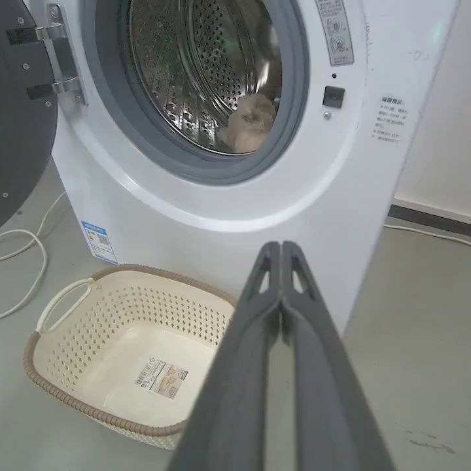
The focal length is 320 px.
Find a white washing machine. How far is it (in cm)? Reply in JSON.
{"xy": [200, 178], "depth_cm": 52.2}
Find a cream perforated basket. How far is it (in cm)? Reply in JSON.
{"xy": [119, 358], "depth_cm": 60.5}
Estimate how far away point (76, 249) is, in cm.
83.5
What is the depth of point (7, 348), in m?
0.61
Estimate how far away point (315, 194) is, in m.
0.44
